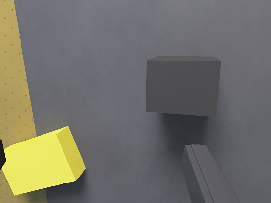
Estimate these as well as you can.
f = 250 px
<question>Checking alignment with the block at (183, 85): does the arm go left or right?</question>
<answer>Right.</answer>
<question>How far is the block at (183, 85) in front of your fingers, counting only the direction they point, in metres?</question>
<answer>0.098 m.</answer>
